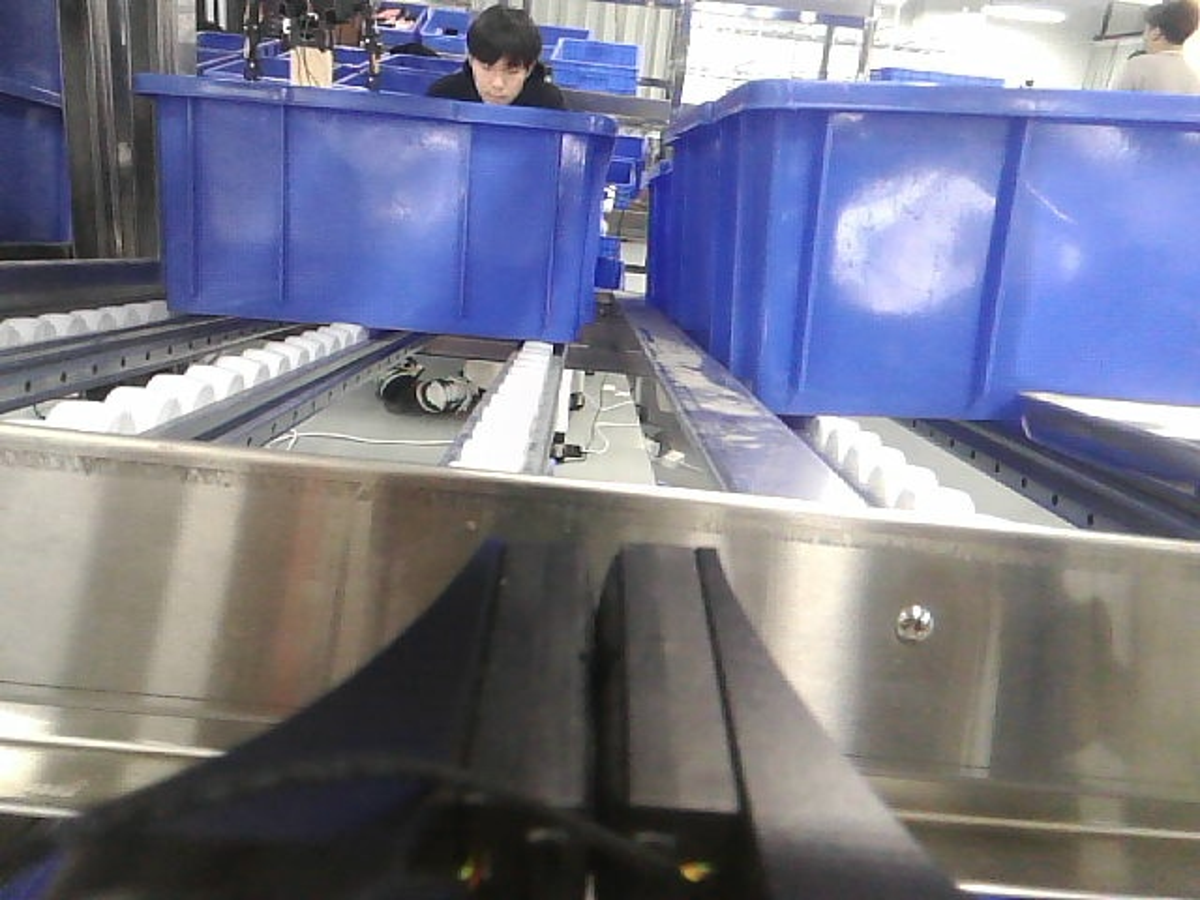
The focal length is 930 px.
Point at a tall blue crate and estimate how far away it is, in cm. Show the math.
Pixel: (319, 205)
Opposite edges: (162, 192), (597, 228)
Size in pixels = sqrt((597 - 162)^2 + (228 - 192)^2) = 436 px
Real size ≈ 32.9 cm
Depth = focal length * real size / size in pixels = 930 * 32.9 / 436 = 70.2 cm
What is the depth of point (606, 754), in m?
0.08
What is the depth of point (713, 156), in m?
0.58
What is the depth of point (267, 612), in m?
0.22
